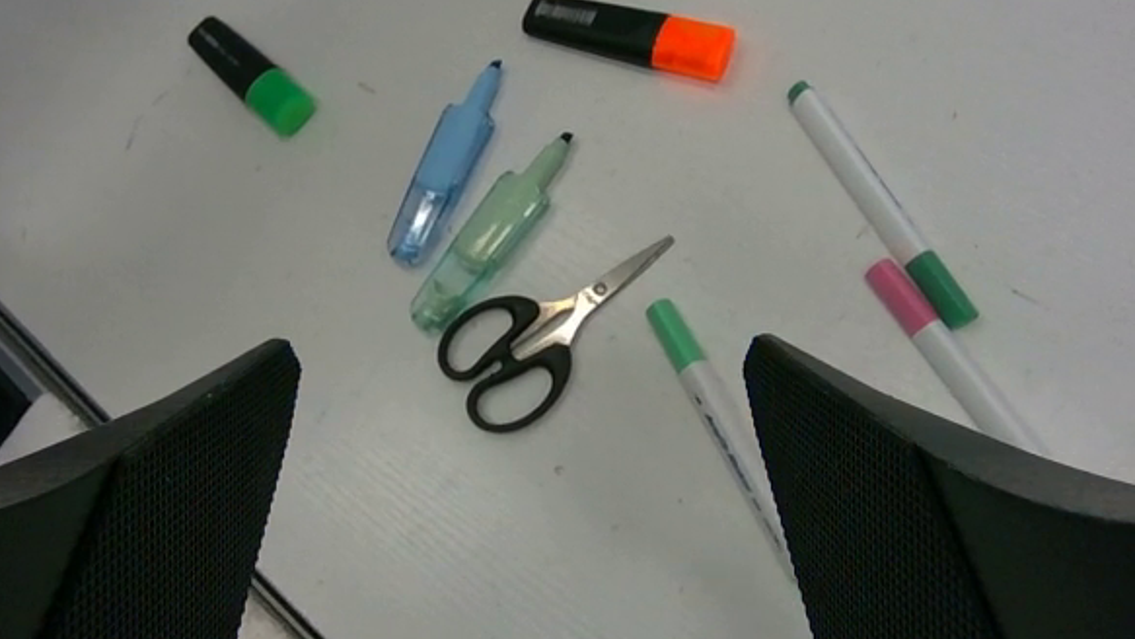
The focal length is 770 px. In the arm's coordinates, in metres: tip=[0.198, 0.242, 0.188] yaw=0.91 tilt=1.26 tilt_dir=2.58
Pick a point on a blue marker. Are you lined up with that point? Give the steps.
Blue marker: pixel (466, 127)
Going straight down, the gripper lands at: (654, 445)
Error right in the image ≈ -0.079 m
Error up in the image ≈ 0.151 m
Image right, in the arm's axes = (cos(yaw), sin(yaw)) = (cos(0.91), sin(0.91)) = (0.614, 0.790)
Image up, in the arm's axes = (-sin(yaw), cos(yaw)) = (-0.790, 0.614)
Move = error right * image right + error up * image up = -0.079 * (0.614, 0.790) + 0.151 * (-0.790, 0.614) = (-0.168, 0.030) m
Target = tip + move = (0.198, 0.242) + (-0.168, 0.030) = (0.030, 0.272) m
Length of the move = sqrt((-0.168)^2 + 0.030^2) = 0.171 m
Lined up (within 0.02 m)? 0.171 >= 0.02, so no
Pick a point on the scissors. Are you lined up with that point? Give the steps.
Scissors: pixel (540, 338)
Going straight down, the gripper lands at: (654, 445)
Error right in the image ≈ -0.047 m
Error up in the image ≈ 0.049 m
Image right, in the arm's axes = (cos(yaw), sin(yaw)) = (cos(0.91), sin(0.91)) = (0.614, 0.790)
Image up, in the arm's axes = (-sin(yaw), cos(yaw)) = (-0.790, 0.614)
Move = error right * image right + error up * image up = -0.047 * (0.614, 0.790) + 0.049 * (-0.790, 0.614) = (-0.068, -0.007) m
Target = tip + move = (0.198, 0.242) + (-0.068, -0.007) = (0.130, 0.235) m
Length of the move = sqrt((-0.068)^2 + (-0.007)^2) = 0.068 m
Lined up (within 0.02 m)? 0.068 >= 0.02, so no
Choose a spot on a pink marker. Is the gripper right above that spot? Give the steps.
Pink marker: pixel (894, 289)
Going straight down, the gripper lands at: (654, 445)
Error right in the image ≈ 0.098 m
Error up in the image ≈ 0.056 m
Image right, in the arm's axes = (cos(yaw), sin(yaw)) = (cos(0.91), sin(0.91)) = (0.614, 0.790)
Image up, in the arm's axes = (-sin(yaw), cos(yaw)) = (-0.790, 0.614)
Move = error right * image right + error up * image up = 0.098 * (0.614, 0.790) + 0.056 * (-0.790, 0.614) = (0.016, 0.112) m
Target = tip + move = (0.198, 0.242) + (0.016, 0.112) = (0.214, 0.354) m
Length of the move = sqrt(0.016^2 + 0.112^2) = 0.113 m
Lined up (within 0.02 m)? 0.113 >= 0.02, so no
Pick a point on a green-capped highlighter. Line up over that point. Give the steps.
Green-capped highlighter: pixel (518, 197)
Going straight down, the gripper lands at: (654, 445)
Error right in the image ≈ -0.054 m
Error up in the image ≈ 0.114 m
Image right, in the arm's axes = (cos(yaw), sin(yaw)) = (cos(0.91), sin(0.91)) = (0.614, 0.790)
Image up, in the arm's axes = (-sin(yaw), cos(yaw)) = (-0.790, 0.614)
Move = error right * image right + error up * image up = -0.054 * (0.614, 0.790) + 0.114 * (-0.790, 0.614) = (-0.123, 0.027) m
Target = tip + move = (0.198, 0.242) + (-0.123, 0.027) = (0.075, 0.269) m
Length of the move = sqrt((-0.123)^2 + 0.027^2) = 0.126 m
Lined up before moving (within 0.02 m)? 0.126 >= 0.02, so no
